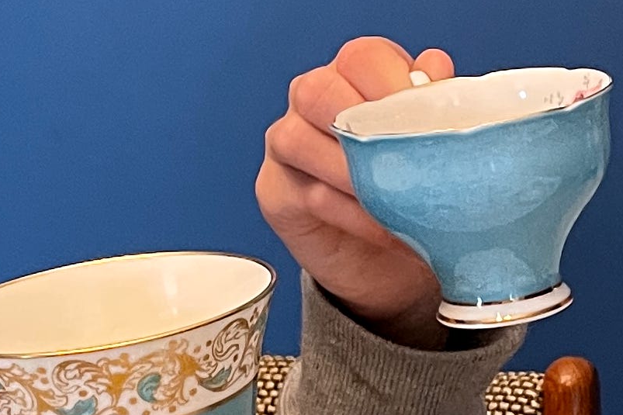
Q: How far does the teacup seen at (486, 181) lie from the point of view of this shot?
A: 42.2 cm
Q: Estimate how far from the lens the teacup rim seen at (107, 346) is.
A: 40.3 cm
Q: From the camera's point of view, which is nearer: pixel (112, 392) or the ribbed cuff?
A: pixel (112, 392)
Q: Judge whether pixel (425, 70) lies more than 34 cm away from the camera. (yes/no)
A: yes
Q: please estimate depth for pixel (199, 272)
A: 48.1 cm
